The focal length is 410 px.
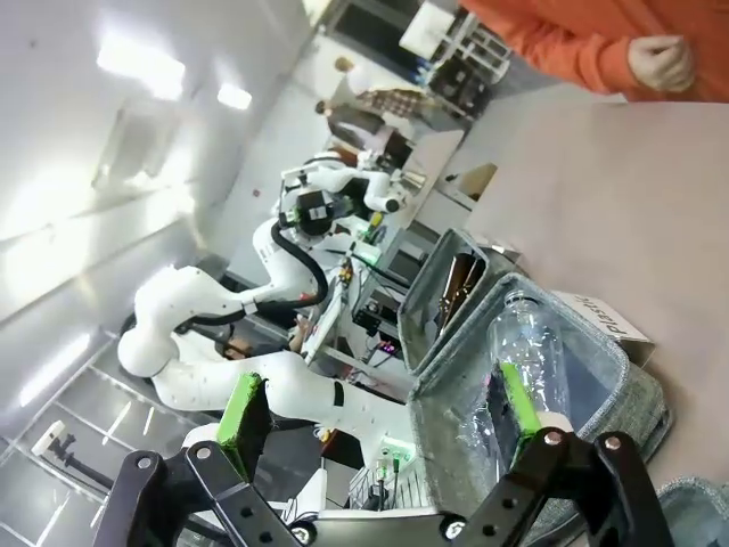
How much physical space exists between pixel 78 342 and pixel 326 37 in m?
4.46

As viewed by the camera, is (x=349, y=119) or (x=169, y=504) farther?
(x=349, y=119)

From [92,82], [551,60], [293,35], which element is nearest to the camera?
[551,60]

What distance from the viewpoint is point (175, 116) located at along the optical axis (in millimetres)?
2708

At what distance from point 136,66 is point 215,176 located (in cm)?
220.9

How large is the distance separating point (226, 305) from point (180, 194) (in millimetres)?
3033

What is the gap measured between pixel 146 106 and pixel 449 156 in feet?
6.30

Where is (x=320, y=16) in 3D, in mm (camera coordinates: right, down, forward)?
(-565, -3406, 4586)

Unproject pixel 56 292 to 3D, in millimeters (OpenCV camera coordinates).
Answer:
(-1910, 67, 2083)

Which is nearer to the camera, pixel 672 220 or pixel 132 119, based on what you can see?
pixel 672 220

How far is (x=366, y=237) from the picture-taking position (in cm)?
249.6

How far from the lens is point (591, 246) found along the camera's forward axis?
49.6 cm

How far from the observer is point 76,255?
7.150 feet

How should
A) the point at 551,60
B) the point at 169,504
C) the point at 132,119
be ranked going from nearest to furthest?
the point at 169,504, the point at 551,60, the point at 132,119

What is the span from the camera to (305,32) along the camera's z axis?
4.42 meters

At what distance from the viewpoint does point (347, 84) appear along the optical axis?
440.0 cm

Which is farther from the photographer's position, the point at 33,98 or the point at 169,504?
the point at 33,98

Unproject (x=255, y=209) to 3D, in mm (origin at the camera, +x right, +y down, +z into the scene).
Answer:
(-1343, -893, 4966)

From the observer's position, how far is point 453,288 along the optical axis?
29.31 inches

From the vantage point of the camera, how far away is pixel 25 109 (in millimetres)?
1269

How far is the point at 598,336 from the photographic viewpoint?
313 millimetres

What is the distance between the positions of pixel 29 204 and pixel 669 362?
2.36 meters

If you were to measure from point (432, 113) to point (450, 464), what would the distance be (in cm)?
422.7
